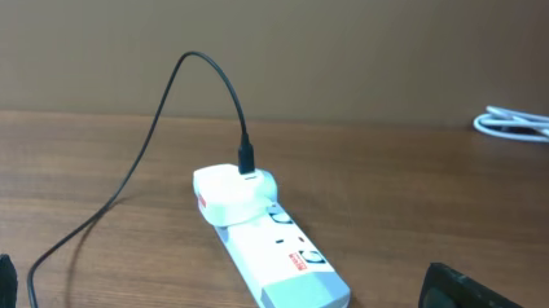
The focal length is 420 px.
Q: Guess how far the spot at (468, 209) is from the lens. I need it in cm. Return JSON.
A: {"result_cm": 47.1}
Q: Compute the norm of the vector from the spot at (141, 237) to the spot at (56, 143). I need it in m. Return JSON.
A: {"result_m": 0.246}
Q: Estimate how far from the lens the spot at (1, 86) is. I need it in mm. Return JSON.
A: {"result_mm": 612}
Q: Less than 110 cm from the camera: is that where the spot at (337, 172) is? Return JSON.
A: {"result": true}
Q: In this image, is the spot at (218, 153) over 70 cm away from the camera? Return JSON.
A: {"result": false}
